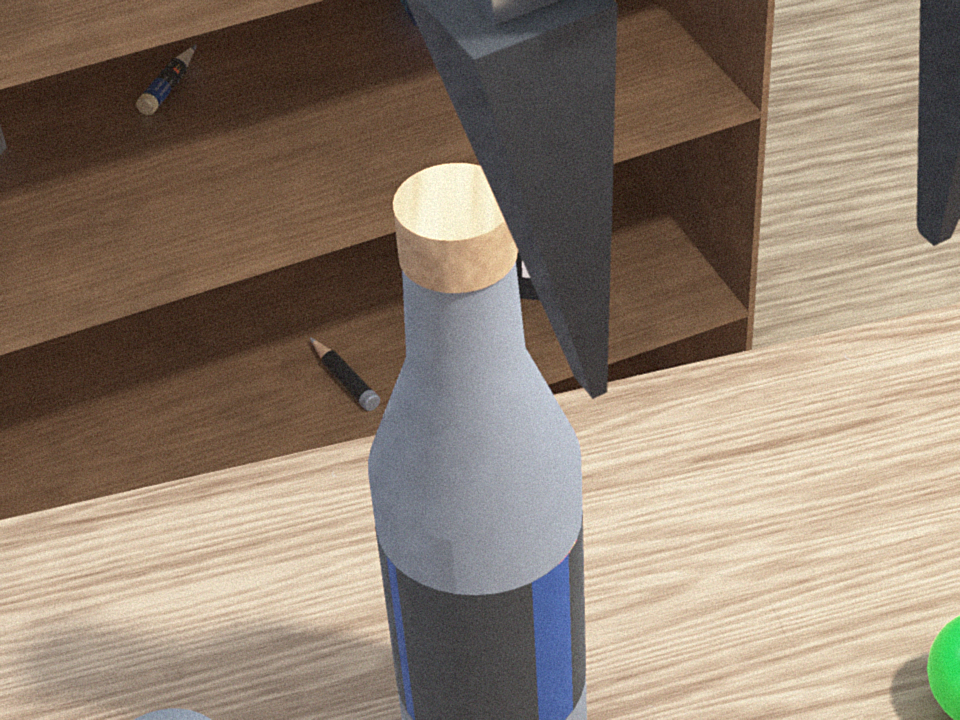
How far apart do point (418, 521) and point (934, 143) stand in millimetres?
218

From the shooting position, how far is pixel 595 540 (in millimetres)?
684

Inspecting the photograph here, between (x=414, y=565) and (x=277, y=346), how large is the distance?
104.0cm

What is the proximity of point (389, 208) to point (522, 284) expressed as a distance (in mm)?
240

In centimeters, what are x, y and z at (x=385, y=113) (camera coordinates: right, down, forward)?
(-7.2, -18.8, 143.2)

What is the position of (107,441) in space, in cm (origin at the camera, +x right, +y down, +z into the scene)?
(-29.3, 6.4, 148.0)

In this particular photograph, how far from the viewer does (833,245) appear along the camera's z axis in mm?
1921

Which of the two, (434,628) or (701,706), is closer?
(434,628)

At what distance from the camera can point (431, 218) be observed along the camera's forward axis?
45.9 centimetres

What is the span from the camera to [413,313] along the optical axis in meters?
0.477

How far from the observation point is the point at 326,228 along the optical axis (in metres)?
1.337

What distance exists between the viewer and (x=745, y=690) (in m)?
0.633

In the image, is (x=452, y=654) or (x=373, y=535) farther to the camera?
(x=373, y=535)

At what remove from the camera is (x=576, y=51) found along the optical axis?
261 millimetres

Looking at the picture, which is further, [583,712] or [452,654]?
[583,712]

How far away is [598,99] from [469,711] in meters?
0.324

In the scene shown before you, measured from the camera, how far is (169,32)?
3.818 feet

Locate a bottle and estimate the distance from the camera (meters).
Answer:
[475, 478], 0.498 meters
